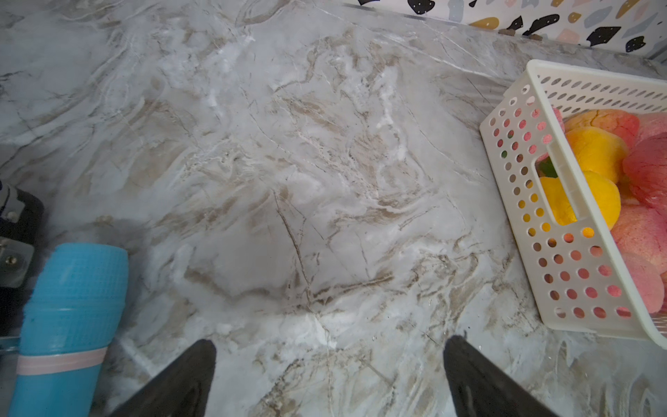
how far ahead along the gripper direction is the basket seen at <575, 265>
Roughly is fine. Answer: 10 centimetres or so.
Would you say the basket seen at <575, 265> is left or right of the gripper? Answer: From what I can see, right.
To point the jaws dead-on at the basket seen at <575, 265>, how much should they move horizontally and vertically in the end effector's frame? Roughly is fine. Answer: Go 21 centimetres to the right and 4 centimetres down.
